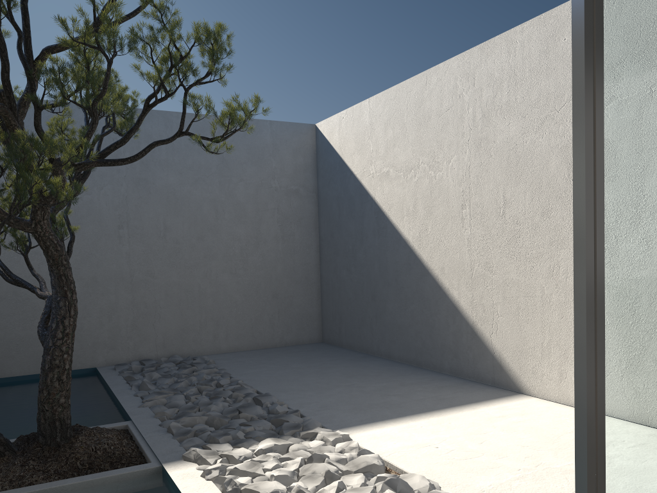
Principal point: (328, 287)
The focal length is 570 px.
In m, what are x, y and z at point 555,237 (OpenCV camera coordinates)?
(1.60, -0.35, 4.00)

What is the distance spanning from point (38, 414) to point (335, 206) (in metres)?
4.35

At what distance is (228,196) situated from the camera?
6.62 meters

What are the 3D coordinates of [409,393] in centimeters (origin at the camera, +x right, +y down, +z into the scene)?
(64, 83, 448)

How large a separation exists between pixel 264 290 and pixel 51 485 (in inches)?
164

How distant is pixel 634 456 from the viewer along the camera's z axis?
0.92 m

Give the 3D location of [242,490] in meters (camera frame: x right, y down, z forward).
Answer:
(-0.40, 0.95, 2.66)

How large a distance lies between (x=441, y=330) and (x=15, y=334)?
4.17 meters

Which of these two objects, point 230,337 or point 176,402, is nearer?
point 176,402

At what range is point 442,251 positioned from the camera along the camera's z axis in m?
5.09

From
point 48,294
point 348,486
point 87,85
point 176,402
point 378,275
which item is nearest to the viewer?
point 87,85

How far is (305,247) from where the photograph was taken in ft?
23.4

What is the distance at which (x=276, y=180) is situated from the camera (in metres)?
6.90

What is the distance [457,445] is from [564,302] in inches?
55.6

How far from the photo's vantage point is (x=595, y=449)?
86 cm

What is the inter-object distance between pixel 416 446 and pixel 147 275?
403 cm

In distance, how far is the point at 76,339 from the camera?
5914mm

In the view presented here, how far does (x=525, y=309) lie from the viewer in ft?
14.0

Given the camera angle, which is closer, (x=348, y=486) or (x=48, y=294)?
(x=348, y=486)

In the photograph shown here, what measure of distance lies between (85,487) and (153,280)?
11.8ft

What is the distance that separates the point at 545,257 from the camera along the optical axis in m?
4.09

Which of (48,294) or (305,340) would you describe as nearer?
(48,294)

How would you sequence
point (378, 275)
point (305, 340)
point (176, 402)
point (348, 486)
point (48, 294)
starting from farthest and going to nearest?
point (305, 340) > point (378, 275) > point (176, 402) > point (48, 294) > point (348, 486)
